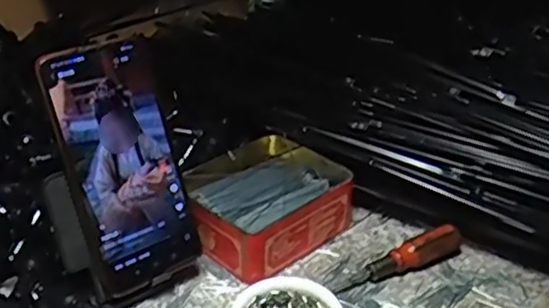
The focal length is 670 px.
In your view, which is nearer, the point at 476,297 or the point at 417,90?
the point at 476,297

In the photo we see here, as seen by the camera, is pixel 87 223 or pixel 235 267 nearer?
pixel 87 223

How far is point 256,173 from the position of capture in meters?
0.59

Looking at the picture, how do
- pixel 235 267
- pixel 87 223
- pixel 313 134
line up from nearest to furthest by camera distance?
pixel 87 223 → pixel 235 267 → pixel 313 134

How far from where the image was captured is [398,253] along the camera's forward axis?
1.663 ft

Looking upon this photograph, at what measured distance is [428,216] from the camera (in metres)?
0.56

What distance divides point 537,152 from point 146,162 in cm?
28.3

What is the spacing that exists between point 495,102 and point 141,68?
268mm

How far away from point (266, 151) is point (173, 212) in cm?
14.7

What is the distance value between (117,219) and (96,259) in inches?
1.20

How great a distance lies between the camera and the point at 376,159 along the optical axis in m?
0.54

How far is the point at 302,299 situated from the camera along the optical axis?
0.46m

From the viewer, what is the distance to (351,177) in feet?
1.79

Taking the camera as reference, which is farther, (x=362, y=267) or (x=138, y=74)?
(x=362, y=267)

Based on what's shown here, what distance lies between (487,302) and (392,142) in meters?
0.14

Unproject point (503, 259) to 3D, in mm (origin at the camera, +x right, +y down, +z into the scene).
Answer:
(181, 83, 528)

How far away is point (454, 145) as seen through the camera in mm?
522

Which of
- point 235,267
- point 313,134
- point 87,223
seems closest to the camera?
point 87,223

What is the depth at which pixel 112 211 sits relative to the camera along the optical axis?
454mm

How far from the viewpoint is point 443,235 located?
519mm

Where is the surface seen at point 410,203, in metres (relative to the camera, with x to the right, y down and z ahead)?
(0.112, 0.040, 0.550)

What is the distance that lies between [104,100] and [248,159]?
17.6 centimetres

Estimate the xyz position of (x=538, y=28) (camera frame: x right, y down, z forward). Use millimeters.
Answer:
(209, -100, 537)
